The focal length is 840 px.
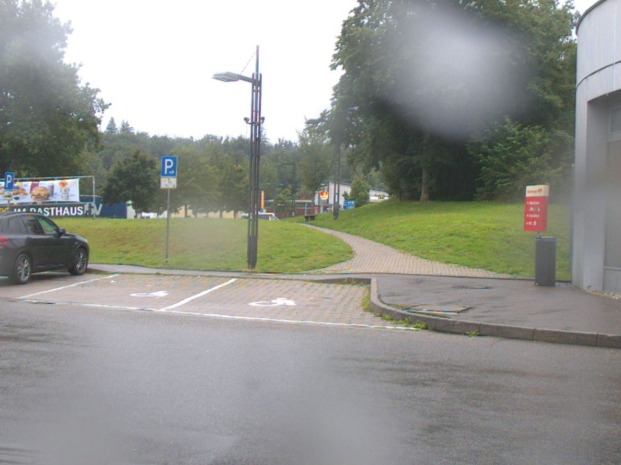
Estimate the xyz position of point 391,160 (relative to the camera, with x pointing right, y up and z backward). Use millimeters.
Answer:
(5122, 4368, -53434)

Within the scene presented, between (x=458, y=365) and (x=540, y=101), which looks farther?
(x=540, y=101)

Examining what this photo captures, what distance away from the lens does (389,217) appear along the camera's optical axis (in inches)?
1576

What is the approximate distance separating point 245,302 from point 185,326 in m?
3.70

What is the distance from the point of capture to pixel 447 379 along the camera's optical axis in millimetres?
8013

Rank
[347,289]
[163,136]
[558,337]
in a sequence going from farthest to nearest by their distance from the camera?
1. [163,136]
2. [347,289]
3. [558,337]

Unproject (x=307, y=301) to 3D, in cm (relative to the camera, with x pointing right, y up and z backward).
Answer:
(-6, -124, -1577)

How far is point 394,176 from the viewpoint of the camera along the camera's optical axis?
54170mm

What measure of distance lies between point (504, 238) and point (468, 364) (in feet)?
66.6

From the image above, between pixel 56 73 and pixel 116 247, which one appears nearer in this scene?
pixel 116 247

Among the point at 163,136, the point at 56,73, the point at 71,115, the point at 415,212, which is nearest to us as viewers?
the point at 163,136

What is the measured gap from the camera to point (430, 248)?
26.8 metres

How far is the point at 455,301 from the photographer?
46.2 feet

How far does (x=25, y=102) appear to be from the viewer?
50.6 metres

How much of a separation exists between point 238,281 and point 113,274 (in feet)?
15.0

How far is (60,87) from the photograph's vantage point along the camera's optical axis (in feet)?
168

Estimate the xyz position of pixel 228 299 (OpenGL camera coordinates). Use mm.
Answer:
(-1581, -1236, -16279)

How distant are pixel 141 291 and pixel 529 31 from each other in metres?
30.0

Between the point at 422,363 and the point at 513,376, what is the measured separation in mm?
1016

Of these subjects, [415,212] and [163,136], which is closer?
[163,136]

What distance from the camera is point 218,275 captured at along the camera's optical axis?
69.3 feet

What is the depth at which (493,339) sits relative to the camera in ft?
34.7

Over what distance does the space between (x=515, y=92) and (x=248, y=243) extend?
26.3 meters
